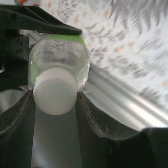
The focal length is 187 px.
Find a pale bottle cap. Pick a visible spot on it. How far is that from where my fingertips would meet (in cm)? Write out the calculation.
Where the fingertips would meet: pixel (56, 94), depth ≈ 14.9 cm
Pale bottle cap: pixel (54, 90), depth ≈ 12.9 cm
Forward = object depth - fingertip depth = 12.9 - 14.9 = -2.0 cm
Right of the fingertips ≈ -0.1 cm
Down from the fingertips ≈ -0.5 cm
Straight-line distance = √(forward² + right² + down²) = √((-2.0)² + (-0.1)² + (-0.5)²) = 2.1 cm
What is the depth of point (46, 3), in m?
0.695
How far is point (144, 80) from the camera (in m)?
0.382
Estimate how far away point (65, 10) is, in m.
0.601
